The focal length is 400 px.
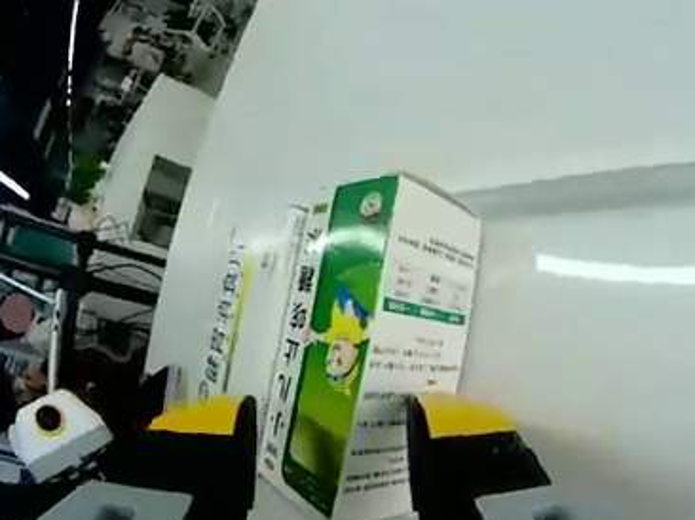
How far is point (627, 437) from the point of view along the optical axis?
0.254 feet

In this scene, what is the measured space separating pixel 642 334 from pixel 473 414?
0.049 m

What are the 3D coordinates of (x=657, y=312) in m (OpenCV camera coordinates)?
(0.080, 0.016, 0.081)

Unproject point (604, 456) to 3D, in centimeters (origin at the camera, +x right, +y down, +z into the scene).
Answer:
(6.7, 5.3, 8.0)

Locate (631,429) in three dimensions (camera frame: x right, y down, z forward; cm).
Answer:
(7.2, 4.5, 7.7)

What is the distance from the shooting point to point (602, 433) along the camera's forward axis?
83 millimetres

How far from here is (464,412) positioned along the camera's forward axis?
9.5cm

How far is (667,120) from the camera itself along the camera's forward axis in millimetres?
84

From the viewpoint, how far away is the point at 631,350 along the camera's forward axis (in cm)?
8.4

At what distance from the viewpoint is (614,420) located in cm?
8.2

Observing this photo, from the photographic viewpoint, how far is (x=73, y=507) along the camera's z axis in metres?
0.053

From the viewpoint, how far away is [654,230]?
0.085 m

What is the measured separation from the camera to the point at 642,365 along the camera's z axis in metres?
0.081
